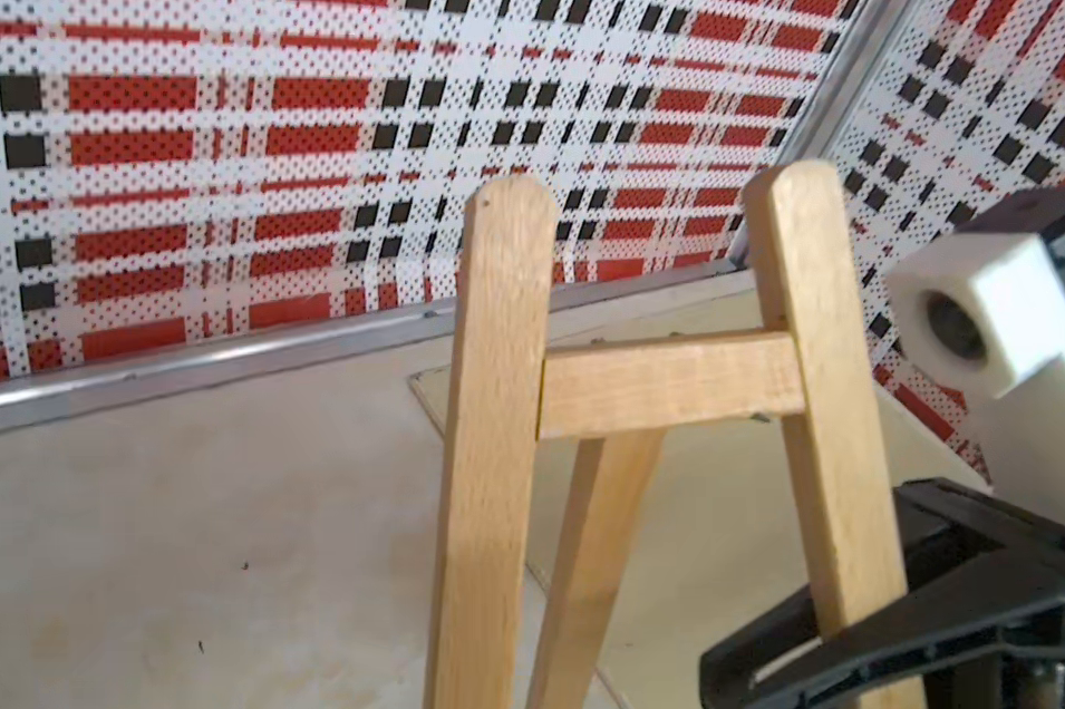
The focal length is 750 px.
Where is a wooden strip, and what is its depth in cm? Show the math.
Position in the image: (687, 380)
Edges: (542, 396), (798, 371)
Span in pixels = sqrt((798 - 542)^2 + (396 - 371)^2) = 257 px
Physical span: about 5.9 cm
Depth = focal length * physical span / span in pixels = 750 * 5.9 / 257 = 17.2 cm
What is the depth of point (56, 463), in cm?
43.4
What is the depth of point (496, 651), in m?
0.168
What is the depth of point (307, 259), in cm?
58.8
